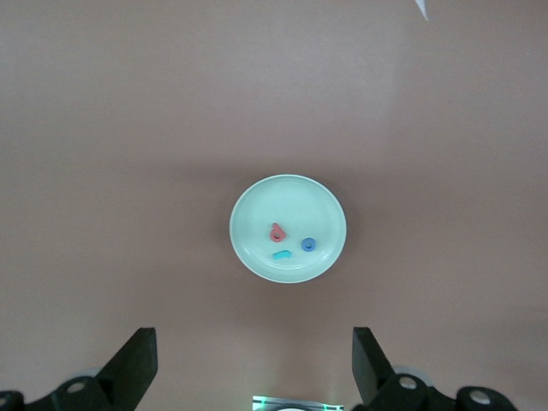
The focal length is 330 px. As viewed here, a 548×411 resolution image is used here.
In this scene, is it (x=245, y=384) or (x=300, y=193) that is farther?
(x=245, y=384)

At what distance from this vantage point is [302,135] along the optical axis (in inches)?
21.47

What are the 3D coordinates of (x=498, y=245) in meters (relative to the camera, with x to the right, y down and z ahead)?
(0.392, 0.064, 0.580)

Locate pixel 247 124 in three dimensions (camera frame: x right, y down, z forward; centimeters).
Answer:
(-4.9, -13.9, 54.5)

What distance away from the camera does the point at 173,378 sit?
0.71 meters

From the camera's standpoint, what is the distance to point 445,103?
0.52m

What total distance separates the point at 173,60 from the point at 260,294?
1.428 feet

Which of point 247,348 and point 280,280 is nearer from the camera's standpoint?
point 280,280

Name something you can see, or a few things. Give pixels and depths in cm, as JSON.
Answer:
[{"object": "green plate", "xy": [257, 205], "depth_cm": 57.9}]

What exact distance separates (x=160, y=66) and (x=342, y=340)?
595 mm

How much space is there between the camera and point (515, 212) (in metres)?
0.56

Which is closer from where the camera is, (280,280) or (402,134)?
(402,134)

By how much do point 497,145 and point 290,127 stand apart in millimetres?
336

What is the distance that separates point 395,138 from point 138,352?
1.664ft

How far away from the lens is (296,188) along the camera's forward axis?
1.856ft

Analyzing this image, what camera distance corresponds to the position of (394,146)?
1.778ft

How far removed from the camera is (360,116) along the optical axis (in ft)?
1.74

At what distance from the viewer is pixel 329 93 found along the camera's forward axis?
524 mm
